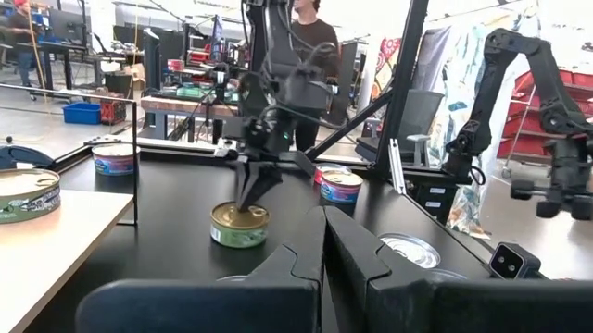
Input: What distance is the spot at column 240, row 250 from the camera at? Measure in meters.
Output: 0.433
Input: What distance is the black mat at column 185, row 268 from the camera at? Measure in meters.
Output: 0.374
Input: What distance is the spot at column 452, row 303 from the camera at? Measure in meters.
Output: 0.035
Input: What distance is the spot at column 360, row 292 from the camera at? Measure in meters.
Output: 0.065
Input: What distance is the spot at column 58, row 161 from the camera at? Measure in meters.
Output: 0.607
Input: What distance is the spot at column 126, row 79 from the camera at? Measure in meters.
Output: 3.799
